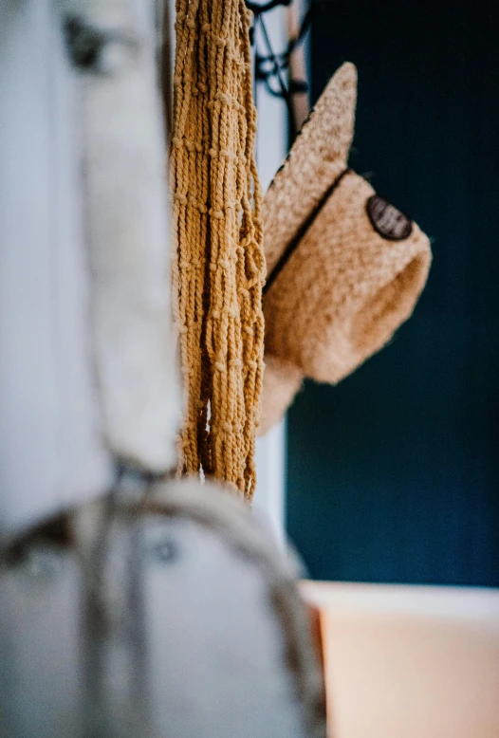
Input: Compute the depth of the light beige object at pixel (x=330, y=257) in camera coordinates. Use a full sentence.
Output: The range from the camera to the light beige object at pixel (x=330, y=257) is 0.434 metres.
